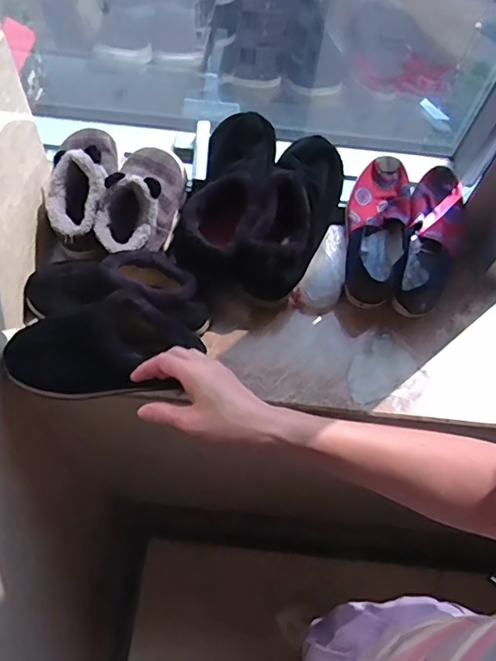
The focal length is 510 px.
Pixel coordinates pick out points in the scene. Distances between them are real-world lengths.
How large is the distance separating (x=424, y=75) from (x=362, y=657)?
94.4 cm

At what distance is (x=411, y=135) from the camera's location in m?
0.851

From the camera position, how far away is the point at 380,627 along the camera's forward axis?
52.2 centimetres

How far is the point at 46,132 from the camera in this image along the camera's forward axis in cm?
81.0

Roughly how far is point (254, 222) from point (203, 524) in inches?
37.81

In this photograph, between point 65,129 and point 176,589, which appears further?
point 176,589

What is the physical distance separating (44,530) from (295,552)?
642mm

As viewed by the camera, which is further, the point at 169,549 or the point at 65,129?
the point at 169,549

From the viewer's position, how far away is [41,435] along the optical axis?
1.211 m

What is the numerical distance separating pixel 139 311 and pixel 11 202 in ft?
0.663

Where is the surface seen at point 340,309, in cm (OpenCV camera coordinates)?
(13.1, -3.0, 72.8)

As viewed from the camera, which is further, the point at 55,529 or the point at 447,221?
the point at 55,529

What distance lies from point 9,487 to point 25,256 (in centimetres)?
73.5

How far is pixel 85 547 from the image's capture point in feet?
4.126

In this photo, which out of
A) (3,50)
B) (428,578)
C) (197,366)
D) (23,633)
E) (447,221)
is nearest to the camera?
(197,366)

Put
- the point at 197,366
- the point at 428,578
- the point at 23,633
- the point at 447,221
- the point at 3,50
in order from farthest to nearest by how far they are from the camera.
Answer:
the point at 428,578 > the point at 23,633 > the point at 447,221 > the point at 3,50 > the point at 197,366

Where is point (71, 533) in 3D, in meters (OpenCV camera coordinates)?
(-0.425, 0.489, 1.247)

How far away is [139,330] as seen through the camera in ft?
2.076

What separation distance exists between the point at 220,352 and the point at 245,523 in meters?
0.831

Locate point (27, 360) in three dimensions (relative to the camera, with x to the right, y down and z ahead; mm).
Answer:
(-261, 35, 605)

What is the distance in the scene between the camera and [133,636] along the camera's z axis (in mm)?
1248

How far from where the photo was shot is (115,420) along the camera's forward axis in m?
1.250

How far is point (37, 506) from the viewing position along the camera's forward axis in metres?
1.219
